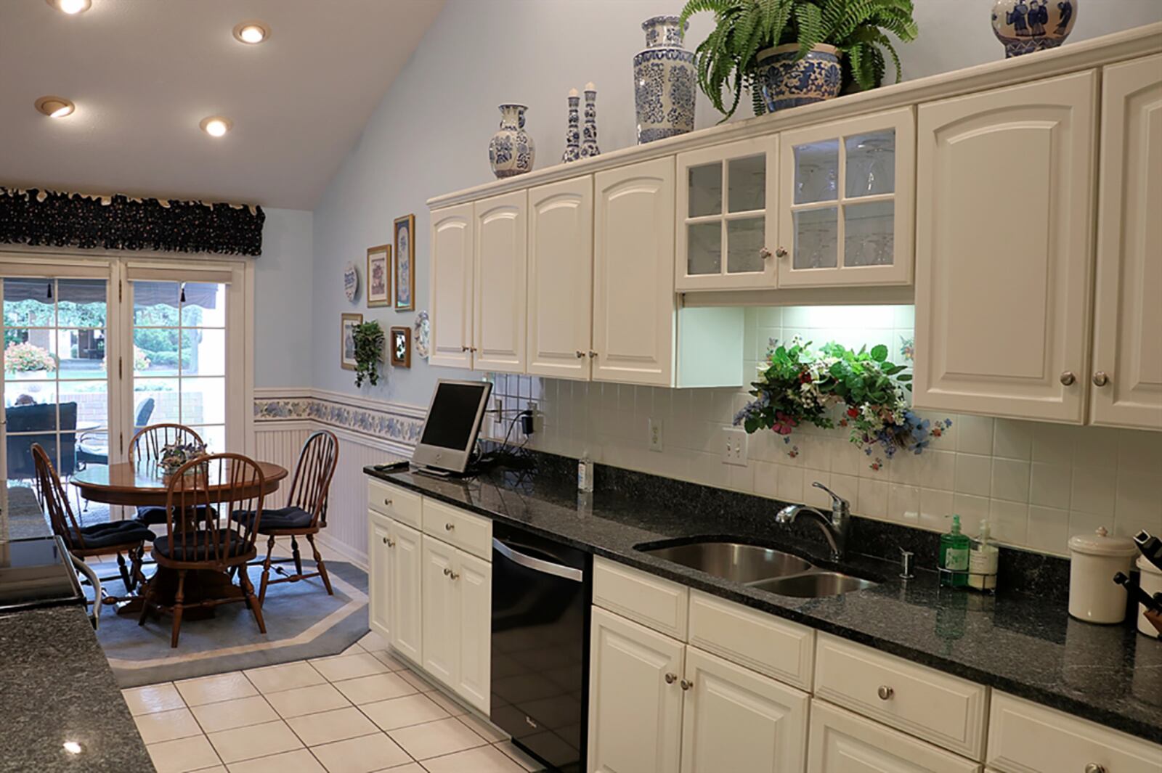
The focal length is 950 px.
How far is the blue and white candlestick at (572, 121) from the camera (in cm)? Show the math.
Edge pixels: (576, 89), (569, 162)
Real size ≈ 29.0 cm
Apparent size = √((576 - 569)² + (162 - 89)²) = 73 px
Distance from the camera = focal length × real size / apparent size = 950 × 29.0 / 73 = 377.4 cm
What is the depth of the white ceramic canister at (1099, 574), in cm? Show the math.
Edge pixels: (1102, 527), (1102, 624)
Real size ≈ 21.7 cm
Apparent size = 624 - 527 = 97 px
Distance from the camera = focal length × real size / apparent size = 950 × 21.7 / 97 = 212.5 cm
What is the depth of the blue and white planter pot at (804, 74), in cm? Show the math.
Edge pixels: (755, 77), (842, 77)
Real size ≈ 23.4 cm
Apparent size = 842 - 755 = 87 px
Distance from the camera = focal length × real size / apparent size = 950 × 23.4 / 87 = 255.5 cm
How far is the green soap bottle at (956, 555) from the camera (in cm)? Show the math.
Edge pixels: (956, 514), (952, 587)
Real size ≈ 18.8 cm
Apparent size = √((956 - 952)² + (587 - 514)²) = 73 px
Distance from the camera = focal length × real size / apparent size = 950 × 18.8 / 73 = 244.7 cm
